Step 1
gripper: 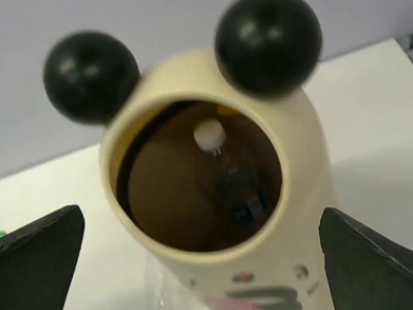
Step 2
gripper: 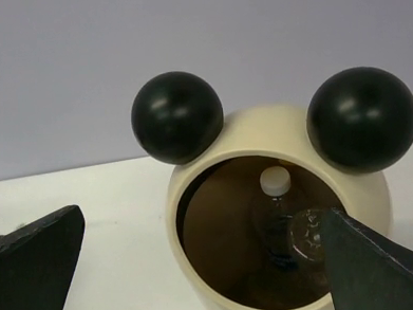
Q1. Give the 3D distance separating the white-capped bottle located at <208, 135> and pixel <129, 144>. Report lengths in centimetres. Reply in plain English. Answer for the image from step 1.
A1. The distance is about 9.7 cm.

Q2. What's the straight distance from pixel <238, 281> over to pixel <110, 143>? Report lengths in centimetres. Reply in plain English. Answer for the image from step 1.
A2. 15.4 cm

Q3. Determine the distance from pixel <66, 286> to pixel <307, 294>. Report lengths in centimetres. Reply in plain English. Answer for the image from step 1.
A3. About 33.1 cm apart.

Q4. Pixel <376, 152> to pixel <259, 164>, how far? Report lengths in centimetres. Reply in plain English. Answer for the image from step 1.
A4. approx 23.2 cm

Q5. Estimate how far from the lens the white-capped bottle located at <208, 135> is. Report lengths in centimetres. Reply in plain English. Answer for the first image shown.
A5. It's 42.2 cm away.

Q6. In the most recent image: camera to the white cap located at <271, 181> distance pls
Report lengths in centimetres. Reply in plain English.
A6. Close to 42.3 cm.

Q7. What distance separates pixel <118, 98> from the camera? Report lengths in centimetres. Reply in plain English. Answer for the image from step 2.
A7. About 71.2 cm.

